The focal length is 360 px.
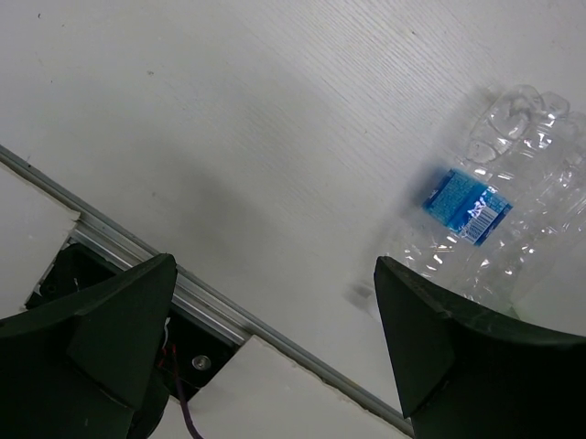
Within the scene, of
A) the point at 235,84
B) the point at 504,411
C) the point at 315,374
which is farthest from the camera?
the point at 315,374

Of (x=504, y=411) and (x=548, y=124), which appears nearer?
(x=504, y=411)

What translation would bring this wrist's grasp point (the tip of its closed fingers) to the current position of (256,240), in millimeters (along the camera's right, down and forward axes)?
(-23, 0, 200)

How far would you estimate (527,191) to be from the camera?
13.03 inches

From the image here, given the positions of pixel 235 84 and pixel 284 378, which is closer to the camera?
pixel 235 84

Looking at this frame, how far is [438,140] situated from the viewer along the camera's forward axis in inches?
12.54

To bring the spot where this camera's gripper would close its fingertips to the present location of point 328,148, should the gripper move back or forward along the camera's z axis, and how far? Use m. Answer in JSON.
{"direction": "forward", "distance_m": 0.171}

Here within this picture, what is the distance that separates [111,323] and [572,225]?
1.339ft

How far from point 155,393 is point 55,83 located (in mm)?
266

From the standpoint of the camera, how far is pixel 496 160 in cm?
32.3

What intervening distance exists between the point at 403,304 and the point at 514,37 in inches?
11.50

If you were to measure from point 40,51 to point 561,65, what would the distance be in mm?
432

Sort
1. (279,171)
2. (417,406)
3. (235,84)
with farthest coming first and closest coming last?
(279,171) > (235,84) > (417,406)

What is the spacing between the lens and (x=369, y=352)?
0.395m

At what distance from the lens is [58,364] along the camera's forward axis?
2.96 inches

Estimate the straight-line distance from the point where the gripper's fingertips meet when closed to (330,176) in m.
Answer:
0.195

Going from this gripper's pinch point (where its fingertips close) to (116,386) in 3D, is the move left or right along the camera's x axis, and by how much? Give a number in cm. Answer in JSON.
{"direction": "left", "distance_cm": 4.3}

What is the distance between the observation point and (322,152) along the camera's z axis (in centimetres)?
32.2

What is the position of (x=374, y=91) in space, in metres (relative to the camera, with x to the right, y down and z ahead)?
(0.075, -0.112, 0.305)

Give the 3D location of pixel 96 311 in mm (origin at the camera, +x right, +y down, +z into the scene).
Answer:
(-48, 22, 90)

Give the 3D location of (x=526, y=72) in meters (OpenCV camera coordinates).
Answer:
(0.203, -0.127, 0.300)

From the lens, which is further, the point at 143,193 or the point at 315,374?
the point at 315,374

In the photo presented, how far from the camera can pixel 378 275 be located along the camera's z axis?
145 mm

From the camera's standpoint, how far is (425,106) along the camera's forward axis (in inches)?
12.16

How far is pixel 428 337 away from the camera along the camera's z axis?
3.70 inches

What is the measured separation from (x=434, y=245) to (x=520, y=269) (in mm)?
94

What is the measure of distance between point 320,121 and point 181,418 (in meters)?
0.367
